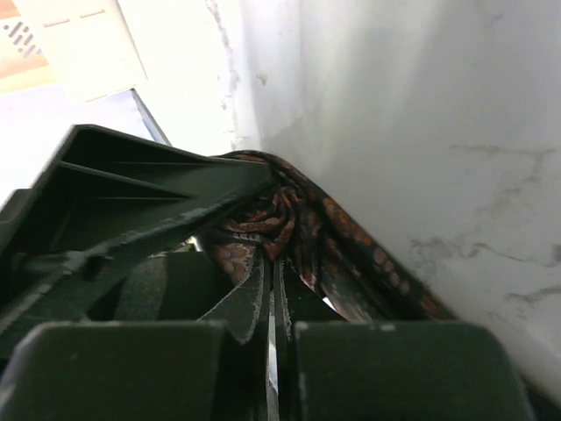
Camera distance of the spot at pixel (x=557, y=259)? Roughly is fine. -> 60 millimetres.
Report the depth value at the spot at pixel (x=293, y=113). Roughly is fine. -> 124 millimetres.
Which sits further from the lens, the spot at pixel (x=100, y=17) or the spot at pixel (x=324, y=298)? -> The spot at pixel (x=100, y=17).
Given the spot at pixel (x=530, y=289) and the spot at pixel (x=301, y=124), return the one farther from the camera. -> The spot at pixel (x=301, y=124).
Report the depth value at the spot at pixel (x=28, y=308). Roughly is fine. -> 87 millimetres.
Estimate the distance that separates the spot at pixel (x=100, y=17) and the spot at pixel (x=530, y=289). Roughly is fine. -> 438 millimetres.
